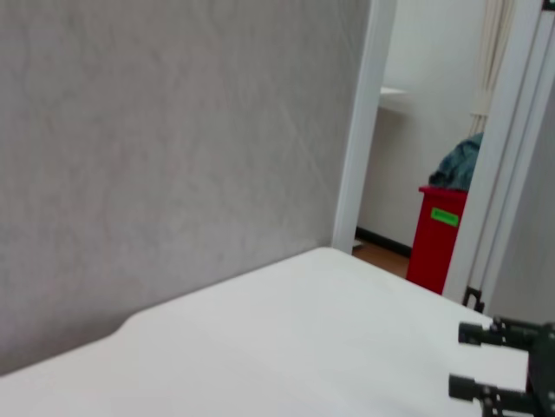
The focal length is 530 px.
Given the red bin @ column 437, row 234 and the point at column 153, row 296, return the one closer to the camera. point at column 153, row 296
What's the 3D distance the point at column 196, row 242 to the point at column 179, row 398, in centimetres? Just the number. 23.2
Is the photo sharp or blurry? The photo is somewhat blurry, with soft edges and little fine detail.
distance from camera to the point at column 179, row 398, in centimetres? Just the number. 53.6
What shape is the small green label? Roughly rectangular
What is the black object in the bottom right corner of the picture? It appears to be the robot's gripper, with two dark jaws pointing left.
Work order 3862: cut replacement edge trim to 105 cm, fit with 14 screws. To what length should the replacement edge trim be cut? The edge trim should be cut to 105 cm.
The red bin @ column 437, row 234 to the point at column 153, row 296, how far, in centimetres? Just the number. 130.4
